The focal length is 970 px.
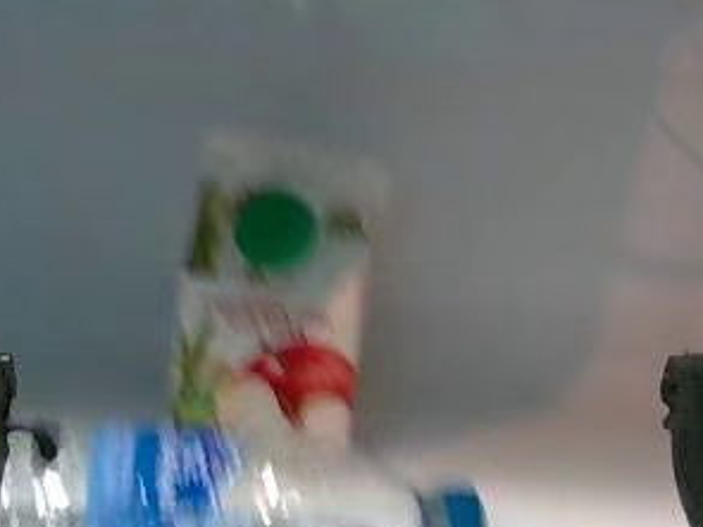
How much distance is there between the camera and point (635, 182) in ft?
1.263

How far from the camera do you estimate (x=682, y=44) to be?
14.02 inches

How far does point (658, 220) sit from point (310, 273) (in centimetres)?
14.4

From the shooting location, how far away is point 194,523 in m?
0.281

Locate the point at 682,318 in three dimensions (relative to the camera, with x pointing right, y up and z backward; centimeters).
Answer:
(13.2, -2.2, -39.6)

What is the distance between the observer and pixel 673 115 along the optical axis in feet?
1.219

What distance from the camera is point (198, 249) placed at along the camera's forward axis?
34.9 centimetres

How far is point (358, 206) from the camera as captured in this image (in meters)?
0.355

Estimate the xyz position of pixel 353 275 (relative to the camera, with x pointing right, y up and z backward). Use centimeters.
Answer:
(0.0, -0.5, -35.3)

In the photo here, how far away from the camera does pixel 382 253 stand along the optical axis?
1.282ft

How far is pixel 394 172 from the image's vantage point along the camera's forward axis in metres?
0.376

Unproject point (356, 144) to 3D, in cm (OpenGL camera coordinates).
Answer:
(0.1, 4.5, -36.9)

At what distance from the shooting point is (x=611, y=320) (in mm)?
402
